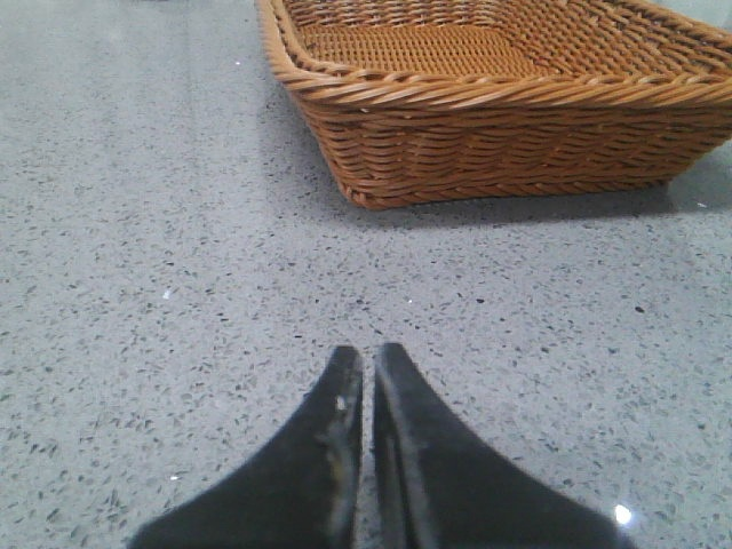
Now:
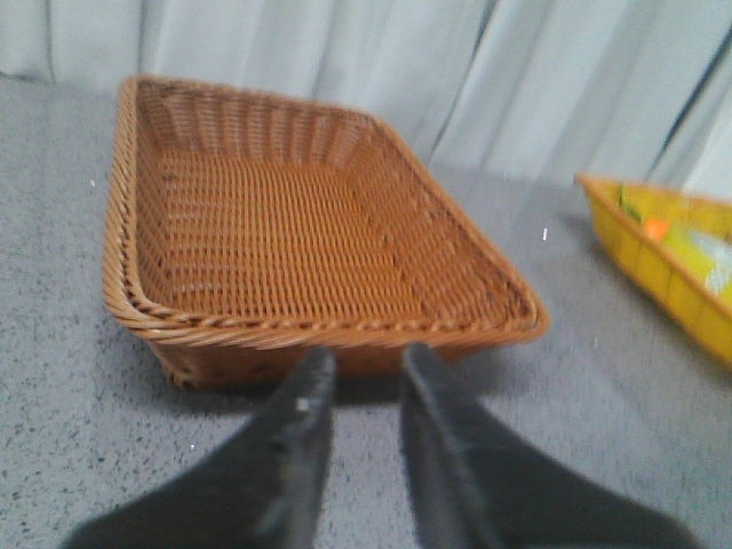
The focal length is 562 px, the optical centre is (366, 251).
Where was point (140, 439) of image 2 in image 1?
[328, 248]
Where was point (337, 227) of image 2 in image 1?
[502, 72]
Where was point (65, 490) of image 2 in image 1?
[259, 289]
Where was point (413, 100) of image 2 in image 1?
out of view
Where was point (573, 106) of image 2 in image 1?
out of view
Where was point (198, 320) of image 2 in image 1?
[378, 75]
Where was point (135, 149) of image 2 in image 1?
out of view
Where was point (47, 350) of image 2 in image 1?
[220, 183]
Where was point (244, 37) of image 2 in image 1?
out of view
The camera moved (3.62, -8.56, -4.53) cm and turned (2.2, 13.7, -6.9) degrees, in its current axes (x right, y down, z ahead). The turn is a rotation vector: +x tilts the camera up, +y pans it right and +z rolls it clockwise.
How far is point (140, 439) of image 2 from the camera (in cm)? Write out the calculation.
Same point in image 1: (328, 248)
Lens distortion: small
Without the rotation = (328, 248) rotated by (-2.2, -13.7, 6.9) degrees = (188, 257)
Disparity in y = 257 - 439 = -182 px
Pixels from centre = 257 - 251 = 6 px
Depth = (focal length * move down - pixels from centre * move ahead) / disparity = (562 * (-8.56) - 6 * (-4.53)) / (-182) = (-4810.72 - (-27.18)) / (-182) = -4783.54 / (-182) = 26.3 cm
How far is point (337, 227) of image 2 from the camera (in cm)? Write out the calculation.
Same point in image 1: (502, 72)
Lens distortion: small
Without the rotation = (502, 72) rotated by (-2.2, -13.7, 6.9) degrees = (383, 110)
Disparity in y = 110 - 227 = -117 px
Pixels from centre = 110 - 251 = -141 px
Depth = (focal length * move down - pixels from centre * move ahead) / disparity = (562 * (-8.56) - (-141) * (-4.53)) / (-117) = (-4810.72 - 638.73) / (-117) = -5449.45 / (-117) = 46.6 cm
